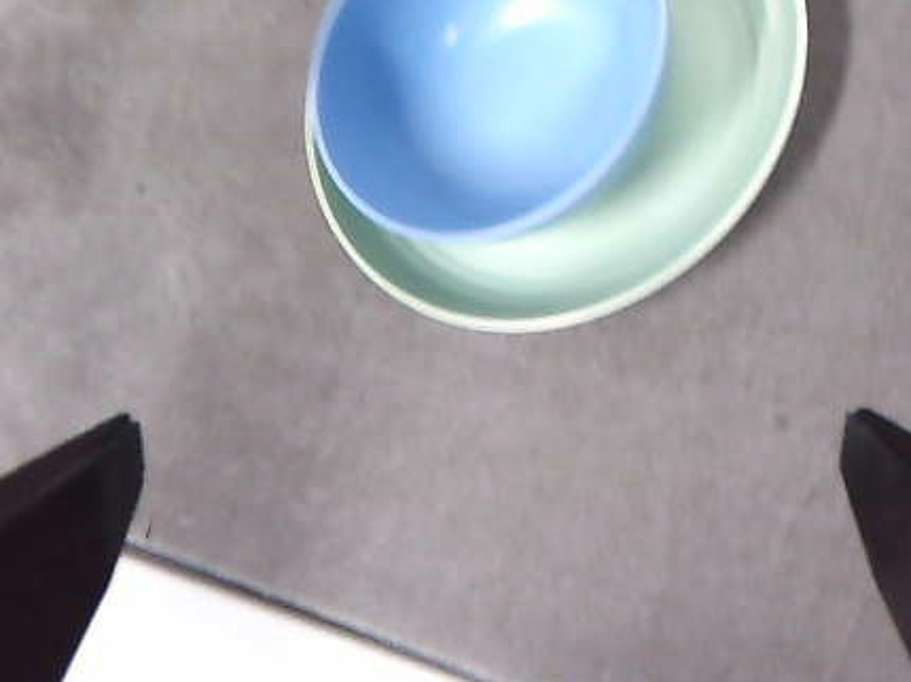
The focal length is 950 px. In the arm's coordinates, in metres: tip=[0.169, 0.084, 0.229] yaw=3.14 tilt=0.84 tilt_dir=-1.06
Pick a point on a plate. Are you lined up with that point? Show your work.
Plate: at (729, 68)
Going straight down, the gripper lands at: (816, 507)
Offset right in the picture ~ -0.013 m
Offset up in the picture ~ 0.153 m
Picture right, in the arm's axes = (cos(yaw), sin(yaw)) = (cos(3.14), sin(3.14)) = (-1.000, 0.002)
Picture up, in the arm's axes = (-sin(yaw), cos(yaw)) = (-0.002, -1.000)
Move = offset right * picture right + offset up * picture up = -0.013 * (-1.000, 0.002) + 0.153 * (-0.002, -1.000) = (0.013, -0.153) m
Target = tip + move = (0.169, 0.084) + (0.013, -0.153) = (0.182, -0.069) m
Distance to move = sqrt(0.013**2 + (-0.153)**2) = 0.154 m
Lined up (within 0.02 m)? 0.154 >= 0.02, so no
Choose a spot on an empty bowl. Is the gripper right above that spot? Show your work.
Empty bowl: at (490, 54)
Going straight down, the gripper lands at: (816, 507)
Offset right in the picture ~ -0.109 m
Offset up in the picture ~ 0.180 m
Picture right, in the arm's axes = (cos(yaw), sin(yaw)) = (cos(3.14), sin(3.14)) = (-1.000, 0.002)
Picture up, in the arm's axes = (-sin(yaw), cos(yaw)) = (-0.002, -1.000)
Move = offset right * picture right + offset up * picture up = -0.109 * (-1.000, 0.002) + 0.180 * (-0.002, -1.000) = (0.109, -0.180) m
Target = tip + move = (0.169, 0.084) + (0.109, -0.180) = (0.278, -0.096) m
Distance to move = sqrt(0.109**2 + (-0.180)**2) = 0.210 m
Lined up (within 0.02 m)? 0.210 >= 0.02, so no
